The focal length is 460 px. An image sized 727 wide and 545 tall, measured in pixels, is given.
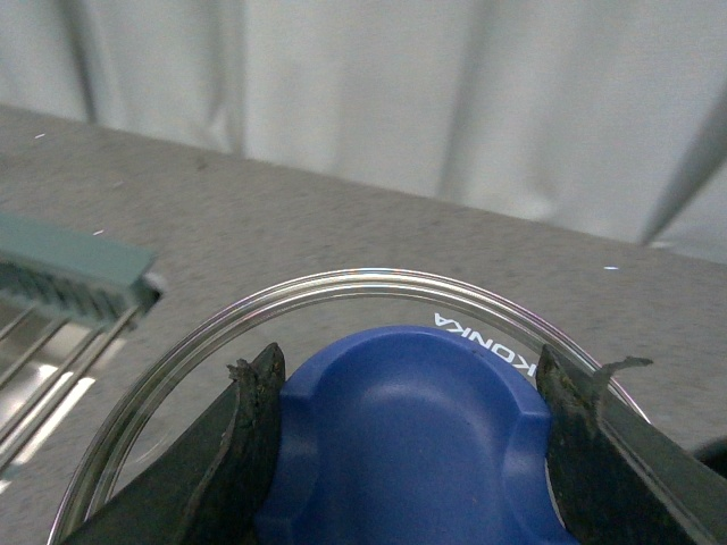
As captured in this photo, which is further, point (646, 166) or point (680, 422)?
point (646, 166)

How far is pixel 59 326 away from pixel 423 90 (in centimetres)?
36.2

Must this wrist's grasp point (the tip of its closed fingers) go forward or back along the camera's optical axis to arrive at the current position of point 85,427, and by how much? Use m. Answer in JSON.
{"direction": "forward", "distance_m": 0.158}

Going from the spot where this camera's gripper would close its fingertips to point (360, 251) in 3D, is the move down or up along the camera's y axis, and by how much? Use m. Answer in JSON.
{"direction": "up", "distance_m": 0.042}

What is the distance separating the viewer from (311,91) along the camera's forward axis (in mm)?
398

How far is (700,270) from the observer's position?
1.279 ft

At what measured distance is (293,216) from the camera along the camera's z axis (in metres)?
0.405

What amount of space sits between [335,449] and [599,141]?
357 mm

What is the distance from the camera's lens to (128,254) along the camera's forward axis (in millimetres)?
353

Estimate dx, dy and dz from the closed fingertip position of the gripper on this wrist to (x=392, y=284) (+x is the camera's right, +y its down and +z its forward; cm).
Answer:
(0.0, -1.7, 6.2)

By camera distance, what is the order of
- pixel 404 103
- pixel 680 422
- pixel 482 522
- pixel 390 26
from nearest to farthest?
1. pixel 482 522
2. pixel 680 422
3. pixel 390 26
4. pixel 404 103

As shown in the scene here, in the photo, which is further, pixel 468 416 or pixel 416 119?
pixel 416 119

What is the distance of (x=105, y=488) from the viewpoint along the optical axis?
120 millimetres

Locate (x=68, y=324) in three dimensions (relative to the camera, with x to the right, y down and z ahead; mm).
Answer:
(-250, 38, 382)

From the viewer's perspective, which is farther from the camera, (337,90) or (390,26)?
(337,90)

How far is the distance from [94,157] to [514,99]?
40.6 cm

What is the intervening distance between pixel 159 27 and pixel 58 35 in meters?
0.136

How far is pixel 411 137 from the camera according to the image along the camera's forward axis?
39.8 cm

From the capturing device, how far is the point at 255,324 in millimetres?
153

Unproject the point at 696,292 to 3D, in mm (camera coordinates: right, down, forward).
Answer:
(276, 11, 371)

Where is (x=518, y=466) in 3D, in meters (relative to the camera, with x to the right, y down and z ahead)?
(0.030, 0.035, 0.085)

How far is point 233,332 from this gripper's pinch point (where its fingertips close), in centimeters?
7.2

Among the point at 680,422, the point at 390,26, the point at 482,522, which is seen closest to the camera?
the point at 482,522

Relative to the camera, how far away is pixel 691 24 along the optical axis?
285 millimetres

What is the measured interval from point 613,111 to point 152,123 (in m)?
0.435

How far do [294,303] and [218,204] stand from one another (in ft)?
0.933

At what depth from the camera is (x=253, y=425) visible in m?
0.077
